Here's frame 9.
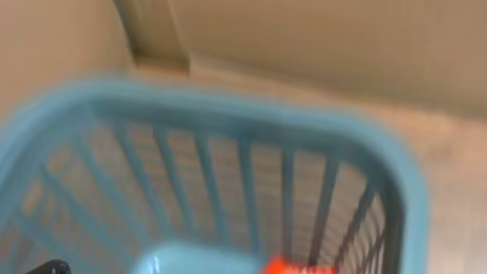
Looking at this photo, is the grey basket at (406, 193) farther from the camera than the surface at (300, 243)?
nope

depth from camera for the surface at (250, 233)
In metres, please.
0.485

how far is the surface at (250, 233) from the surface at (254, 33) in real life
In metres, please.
0.284

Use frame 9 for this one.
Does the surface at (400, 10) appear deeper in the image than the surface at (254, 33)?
nope

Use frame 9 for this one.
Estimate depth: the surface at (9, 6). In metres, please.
0.522

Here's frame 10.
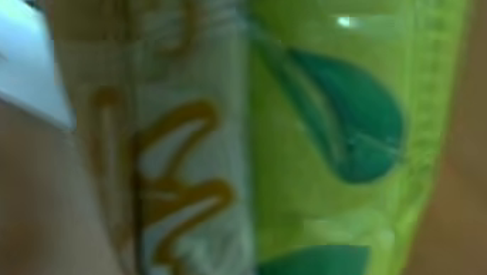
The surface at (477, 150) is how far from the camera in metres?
0.382

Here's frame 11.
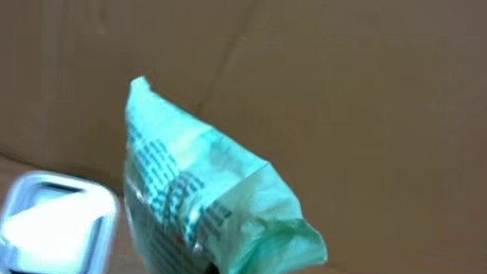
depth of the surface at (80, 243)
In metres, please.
0.301

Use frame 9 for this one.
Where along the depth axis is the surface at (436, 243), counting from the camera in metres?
0.555

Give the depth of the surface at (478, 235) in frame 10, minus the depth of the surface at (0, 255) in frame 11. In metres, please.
0.116

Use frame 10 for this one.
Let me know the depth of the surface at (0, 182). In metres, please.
0.222

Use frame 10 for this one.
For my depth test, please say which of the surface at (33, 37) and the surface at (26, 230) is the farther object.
surface at (26, 230)

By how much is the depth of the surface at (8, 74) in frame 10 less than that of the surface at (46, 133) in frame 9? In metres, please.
0.144

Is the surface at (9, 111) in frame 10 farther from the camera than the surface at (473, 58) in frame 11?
nope

